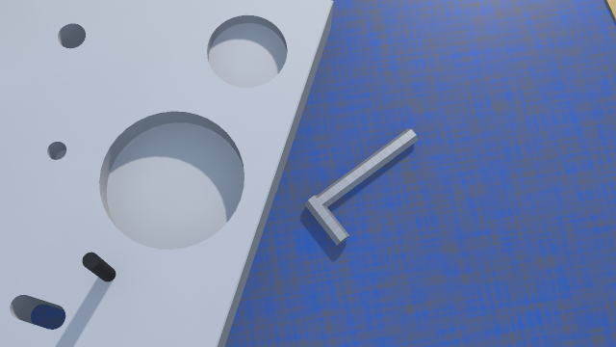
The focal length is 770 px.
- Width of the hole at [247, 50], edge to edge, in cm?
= 2.9
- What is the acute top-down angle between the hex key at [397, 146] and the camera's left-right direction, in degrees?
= 37
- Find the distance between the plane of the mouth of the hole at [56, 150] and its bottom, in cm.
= 0.9
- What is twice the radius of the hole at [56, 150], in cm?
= 0.7
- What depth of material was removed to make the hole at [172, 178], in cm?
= 1.1
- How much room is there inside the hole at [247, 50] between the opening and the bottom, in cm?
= 0.6
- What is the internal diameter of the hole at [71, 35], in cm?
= 1.0
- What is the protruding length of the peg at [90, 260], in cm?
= 2.3
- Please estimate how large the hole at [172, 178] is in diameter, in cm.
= 4.9
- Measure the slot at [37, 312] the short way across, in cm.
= 0.8
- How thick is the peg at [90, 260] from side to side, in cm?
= 0.5
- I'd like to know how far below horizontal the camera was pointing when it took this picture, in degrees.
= 72
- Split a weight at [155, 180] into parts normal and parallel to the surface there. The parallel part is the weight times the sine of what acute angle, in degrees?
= 0
